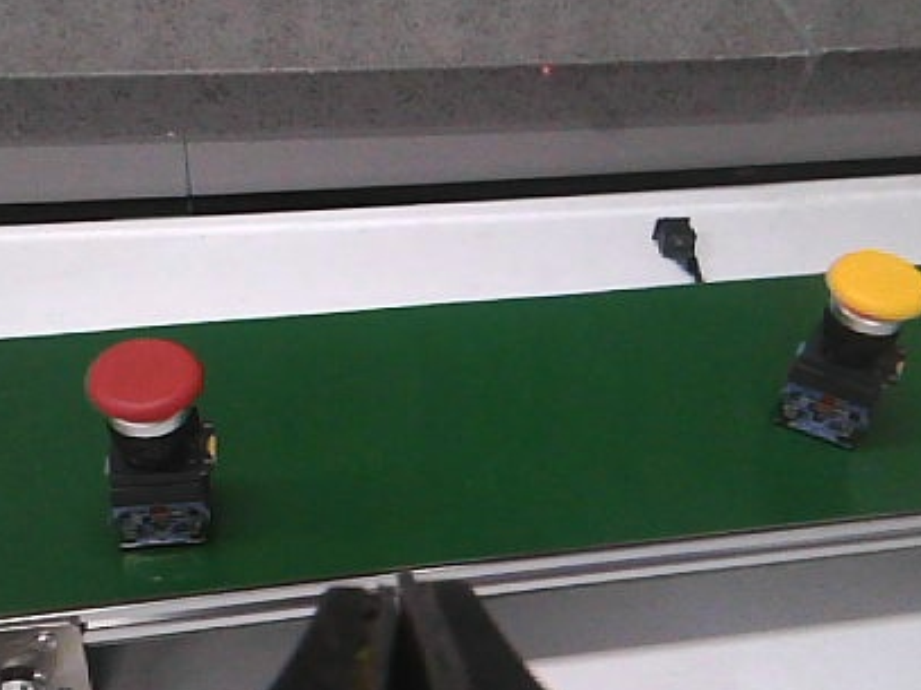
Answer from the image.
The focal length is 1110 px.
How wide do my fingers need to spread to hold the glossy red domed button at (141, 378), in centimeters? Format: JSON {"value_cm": 3.7}
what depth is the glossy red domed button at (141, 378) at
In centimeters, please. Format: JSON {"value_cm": 37.2}
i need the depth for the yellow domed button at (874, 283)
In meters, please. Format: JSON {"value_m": 0.420}
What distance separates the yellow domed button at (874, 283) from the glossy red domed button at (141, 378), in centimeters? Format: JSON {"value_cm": 27.2}
